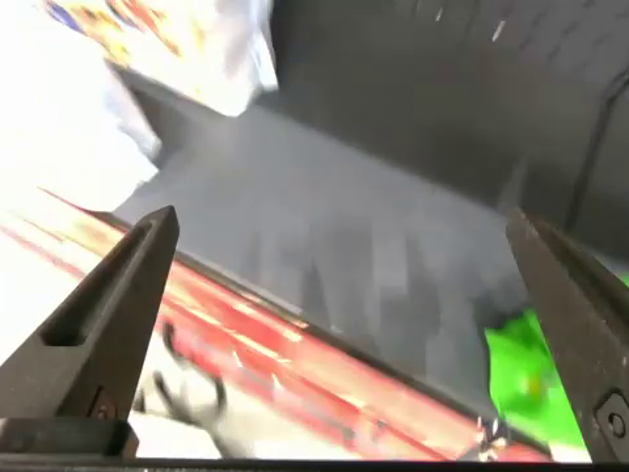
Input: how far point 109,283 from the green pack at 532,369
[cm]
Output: 22.7
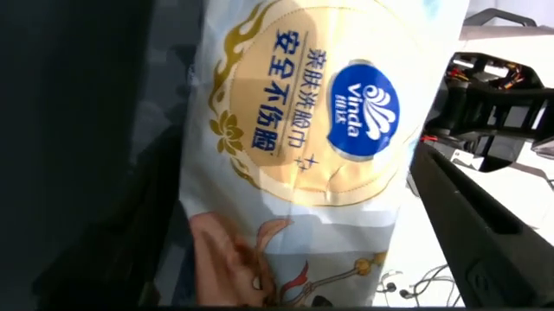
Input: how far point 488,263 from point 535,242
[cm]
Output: 1.3
